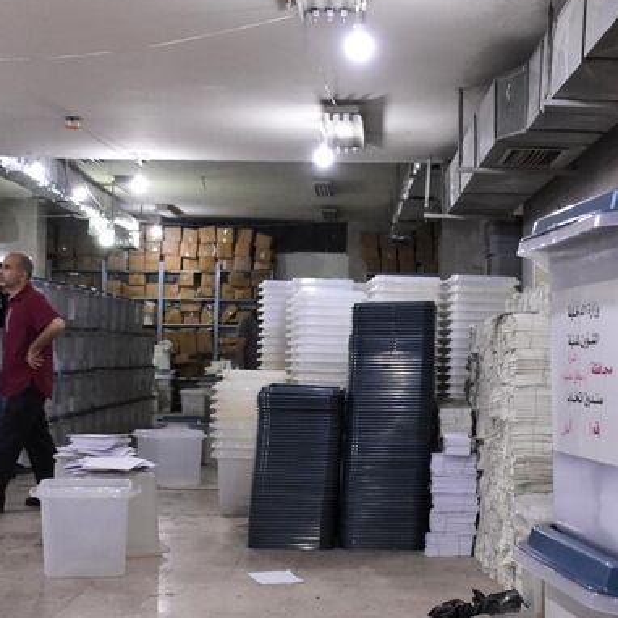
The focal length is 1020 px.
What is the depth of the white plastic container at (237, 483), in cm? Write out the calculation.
Edge pixels: (235, 457), (232, 516)
True size ~ 38.2 cm
Size in pixels = sqrt((235 - 232)**2 + (516 - 457)**2) = 59 px
Depth = focal length * true size / size in pixels = 1020 * 38.2 / 59 = 660.4 cm
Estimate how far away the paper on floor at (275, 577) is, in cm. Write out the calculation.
Edge pixels: (250, 577), (301, 577)
True size ~ 23.9 cm
Size in pixels = 301 - 250 = 51 px
Depth = focal length * true size / size in pixels = 1020 * 23.9 / 51 = 478.0 cm
